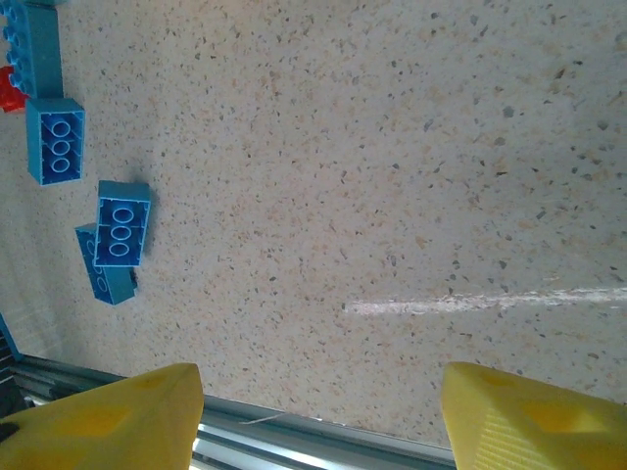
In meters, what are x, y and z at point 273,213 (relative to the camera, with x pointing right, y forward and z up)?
(-0.023, 0.211, 0.014)

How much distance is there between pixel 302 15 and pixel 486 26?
78 millimetres

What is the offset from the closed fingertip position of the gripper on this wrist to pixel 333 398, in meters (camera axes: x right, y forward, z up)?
(0.010, 0.136, -0.061)

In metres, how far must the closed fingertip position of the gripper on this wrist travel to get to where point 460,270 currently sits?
0.093

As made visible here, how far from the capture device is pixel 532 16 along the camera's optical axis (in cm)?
12.2

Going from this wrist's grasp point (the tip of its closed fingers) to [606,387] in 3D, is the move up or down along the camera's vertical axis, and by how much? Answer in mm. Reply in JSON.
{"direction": "down", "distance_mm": 21}

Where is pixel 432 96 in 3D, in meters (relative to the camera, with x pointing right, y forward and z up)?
(0.045, 0.146, 0.055)

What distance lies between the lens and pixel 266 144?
19.9 centimetres

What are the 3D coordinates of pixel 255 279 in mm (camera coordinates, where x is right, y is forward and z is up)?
(-37, 236, -25)

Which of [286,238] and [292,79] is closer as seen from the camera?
[292,79]

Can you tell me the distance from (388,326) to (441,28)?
131 millimetres

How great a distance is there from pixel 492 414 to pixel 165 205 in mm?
247

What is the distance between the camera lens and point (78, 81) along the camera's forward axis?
0.280 metres

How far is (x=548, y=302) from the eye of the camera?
0.145 meters

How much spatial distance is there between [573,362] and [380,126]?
0.396ft

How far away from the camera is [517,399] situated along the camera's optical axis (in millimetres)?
70

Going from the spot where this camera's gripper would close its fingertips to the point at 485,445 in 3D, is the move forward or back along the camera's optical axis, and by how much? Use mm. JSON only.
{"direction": "back", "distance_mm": 22}

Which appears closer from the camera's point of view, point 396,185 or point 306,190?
point 396,185

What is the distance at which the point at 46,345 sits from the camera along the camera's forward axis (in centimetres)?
52.5

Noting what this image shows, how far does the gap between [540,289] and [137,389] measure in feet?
0.461

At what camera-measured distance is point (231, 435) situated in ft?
1.028

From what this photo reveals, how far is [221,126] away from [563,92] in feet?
0.528

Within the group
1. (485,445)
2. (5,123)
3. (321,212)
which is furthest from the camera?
(5,123)

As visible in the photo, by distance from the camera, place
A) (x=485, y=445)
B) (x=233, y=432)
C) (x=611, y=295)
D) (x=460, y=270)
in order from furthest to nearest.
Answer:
1. (x=233, y=432)
2. (x=460, y=270)
3. (x=611, y=295)
4. (x=485, y=445)

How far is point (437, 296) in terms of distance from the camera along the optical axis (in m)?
0.171

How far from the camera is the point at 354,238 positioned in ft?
0.611
